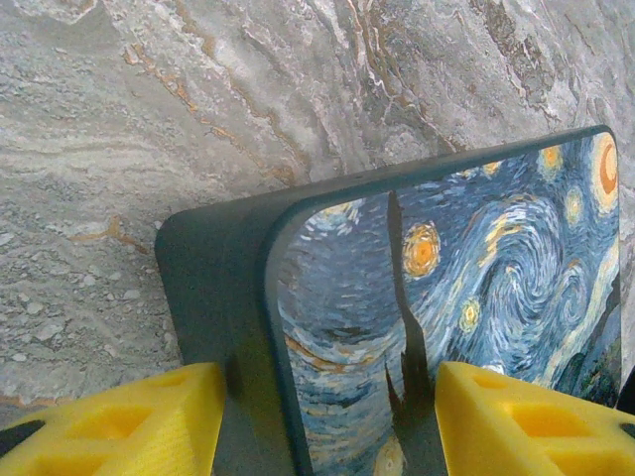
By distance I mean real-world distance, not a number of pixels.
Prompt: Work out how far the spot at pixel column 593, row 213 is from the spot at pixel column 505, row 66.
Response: 142 millimeters

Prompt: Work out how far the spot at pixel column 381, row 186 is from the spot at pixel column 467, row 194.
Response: 30 millimeters

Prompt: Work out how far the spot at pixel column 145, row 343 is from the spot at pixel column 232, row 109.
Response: 83 millimeters

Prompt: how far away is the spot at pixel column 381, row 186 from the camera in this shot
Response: 79 millimeters

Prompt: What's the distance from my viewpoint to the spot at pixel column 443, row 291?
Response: 94 millimeters

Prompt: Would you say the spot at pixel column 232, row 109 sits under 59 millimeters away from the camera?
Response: No

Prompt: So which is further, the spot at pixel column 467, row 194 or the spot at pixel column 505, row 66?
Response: The spot at pixel column 505, row 66

